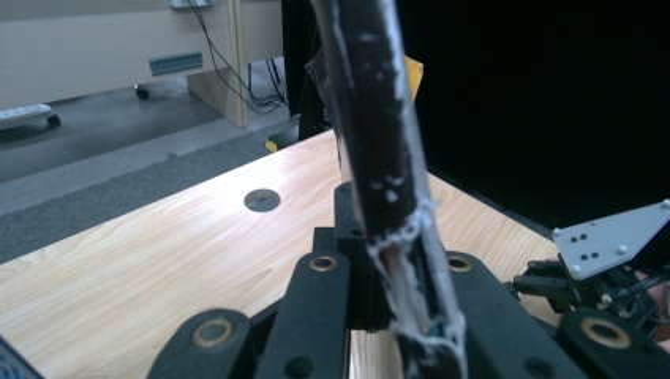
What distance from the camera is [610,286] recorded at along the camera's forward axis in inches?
10.47

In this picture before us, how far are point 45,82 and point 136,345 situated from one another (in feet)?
4.22

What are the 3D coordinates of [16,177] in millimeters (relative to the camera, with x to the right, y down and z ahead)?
(-1266, -47, 1350)

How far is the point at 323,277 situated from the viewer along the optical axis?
72 mm

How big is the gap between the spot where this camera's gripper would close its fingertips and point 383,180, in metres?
0.06

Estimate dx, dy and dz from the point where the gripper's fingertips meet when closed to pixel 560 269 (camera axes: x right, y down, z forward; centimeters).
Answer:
(20.2, 6.8, 20.8)

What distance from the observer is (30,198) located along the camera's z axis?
127.3 cm

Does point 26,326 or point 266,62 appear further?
point 266,62

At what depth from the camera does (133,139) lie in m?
1.64

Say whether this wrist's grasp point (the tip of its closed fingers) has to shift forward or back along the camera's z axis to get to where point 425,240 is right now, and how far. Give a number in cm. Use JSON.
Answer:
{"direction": "back", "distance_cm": 6.3}

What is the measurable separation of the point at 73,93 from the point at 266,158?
1121mm

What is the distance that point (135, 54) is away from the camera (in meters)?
1.30

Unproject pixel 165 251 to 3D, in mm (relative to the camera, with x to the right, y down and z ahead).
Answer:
(-195, 71, 391)

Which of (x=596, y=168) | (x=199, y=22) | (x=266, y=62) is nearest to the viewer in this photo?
(x=596, y=168)

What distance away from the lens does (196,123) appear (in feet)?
5.92

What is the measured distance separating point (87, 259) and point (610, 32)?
3.476ft

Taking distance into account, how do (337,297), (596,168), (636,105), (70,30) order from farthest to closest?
(70,30), (596,168), (636,105), (337,297)

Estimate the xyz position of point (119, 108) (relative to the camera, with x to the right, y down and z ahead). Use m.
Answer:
(-1.181, -0.445, 1.858)

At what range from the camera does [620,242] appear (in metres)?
0.27

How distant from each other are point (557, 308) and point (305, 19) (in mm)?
1344

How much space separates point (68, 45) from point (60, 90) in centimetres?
16.6

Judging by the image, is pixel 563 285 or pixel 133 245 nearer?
pixel 563 285

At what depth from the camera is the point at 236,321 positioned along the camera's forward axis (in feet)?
0.20

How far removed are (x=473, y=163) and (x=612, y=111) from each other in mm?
417

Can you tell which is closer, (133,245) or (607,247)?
(607,247)

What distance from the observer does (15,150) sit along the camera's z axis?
58.33 inches

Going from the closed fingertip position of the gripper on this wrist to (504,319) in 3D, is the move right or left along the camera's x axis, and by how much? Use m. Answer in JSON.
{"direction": "right", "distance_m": 0.019}
